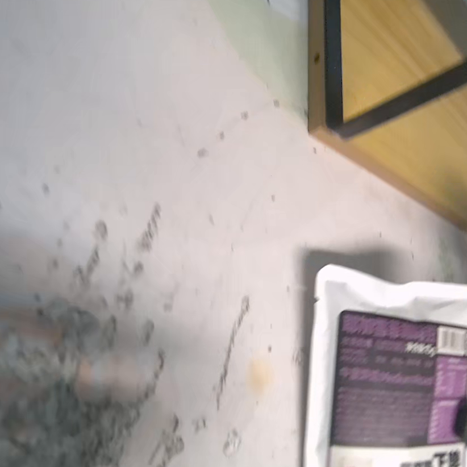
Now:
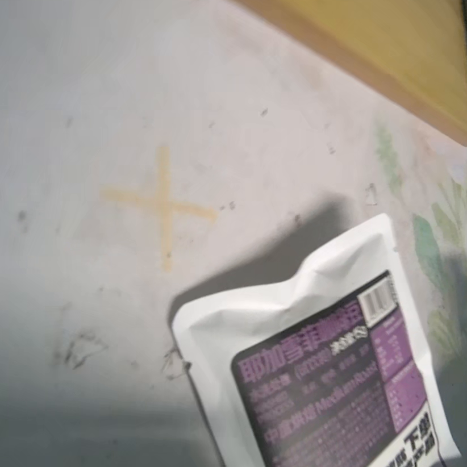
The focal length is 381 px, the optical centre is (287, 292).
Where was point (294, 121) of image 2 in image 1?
[395, 239]
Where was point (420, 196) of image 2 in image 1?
hidden
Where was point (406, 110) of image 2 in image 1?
[458, 228]
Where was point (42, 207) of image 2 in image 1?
[298, 284]
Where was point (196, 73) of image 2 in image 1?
[355, 216]
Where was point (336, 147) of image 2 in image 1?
[416, 255]
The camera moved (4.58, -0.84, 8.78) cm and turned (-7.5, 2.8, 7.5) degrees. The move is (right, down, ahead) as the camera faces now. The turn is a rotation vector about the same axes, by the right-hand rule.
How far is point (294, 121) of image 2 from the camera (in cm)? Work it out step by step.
In image 1: (395, 239)
Lens distortion: small, but non-square pixels can throw off triangulation
Depth ≈ 14.2 cm
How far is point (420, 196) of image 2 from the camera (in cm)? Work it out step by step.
In image 1: hidden, so can't triangulate
Depth ≈ 22.3 cm
